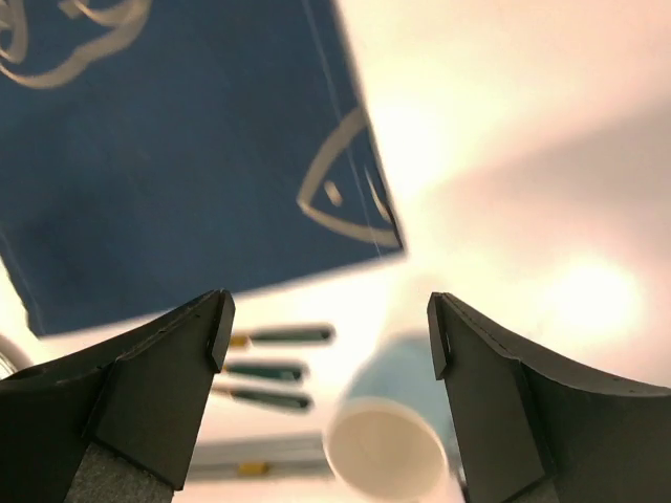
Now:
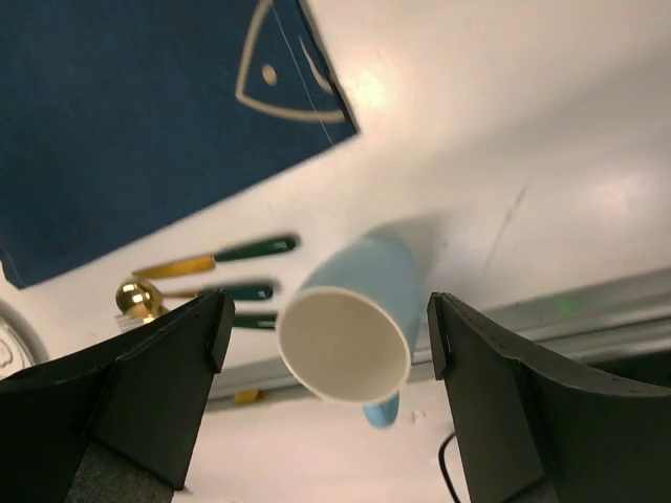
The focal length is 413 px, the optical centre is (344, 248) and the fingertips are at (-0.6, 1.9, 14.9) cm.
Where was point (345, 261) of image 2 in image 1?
[387, 370]
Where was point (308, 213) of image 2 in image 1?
[348, 312]
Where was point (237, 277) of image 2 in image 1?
[268, 356]
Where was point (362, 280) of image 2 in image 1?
[403, 388]
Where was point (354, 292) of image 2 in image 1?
[399, 406]
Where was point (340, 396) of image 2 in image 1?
[375, 495]
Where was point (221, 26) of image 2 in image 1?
[295, 147]
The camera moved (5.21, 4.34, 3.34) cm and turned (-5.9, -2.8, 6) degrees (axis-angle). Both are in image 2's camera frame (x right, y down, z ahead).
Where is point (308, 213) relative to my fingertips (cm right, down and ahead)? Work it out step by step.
Same point in image 1: (348, 312)
Lens distortion: small
Without the rotation = (348, 312) rotated by (5.9, 2.8, -6) degrees = (372, 267)
Parallax in x = 372 - 308 = 64 px
Pixels from centre = 372 - 344 = 28 px
Depth = (focal length * move right - pixels from centre * move ahead) / parallax = (413 * 5.21 - 28 * 3.34) / 64 = (2151.73 - 93.52) / 64 = 2058.21 / 64 = 32.2 cm
Right of the camera = (x - centre x) * depth / focal length = (308 - 344) * 32.2 / 413 = -2.8 cm
Down from the camera = (y - centre y) * depth / focal length = (213 - 248) * 32.2 / 413 = -2.7 cm
From the fingertips = (right, down, depth) - fingertips = (-2.8, -2.7, 32.2) - (-0.6, 1.9, 14.9) = (-2.2, -4.6, 17.3) cm
Is that point where the fingertips would close? no
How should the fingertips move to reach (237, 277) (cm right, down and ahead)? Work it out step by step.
Same point in image 1: (268, 356)
Lens distortion: small
Without the rotation = (268, 356) rotated by (5.9, 2.8, -6) degrees = (299, 317)
Parallax in x = 299 - 237 = 62 px
Pixels from centre = 299 - 344 = -45 px
Depth = (focal length * move right - pixels from centre * move ahead) / parallax = (413 * 5.21 - (-45) * 3.34) / 62 = (2151.73 - (-150.3)) / 62 = 2302.03 / 62 = 37.1 cm
Right of the camera = (x - centre x) * depth / focal length = (237 - 344) * 37.1 / 413 = -9.6 cm
Down from the camera = (y - centre y) * depth / focal length = (277 - 248) * 37.1 / 413 = 2.6 cm
From the fingertips = (right, down, depth) - fingertips = (-9.6, 2.6, 37.1) - (-0.6, 1.9, 14.9) = (-9.0, 0.7, 22.2) cm
Is that point where the fingertips would close? no
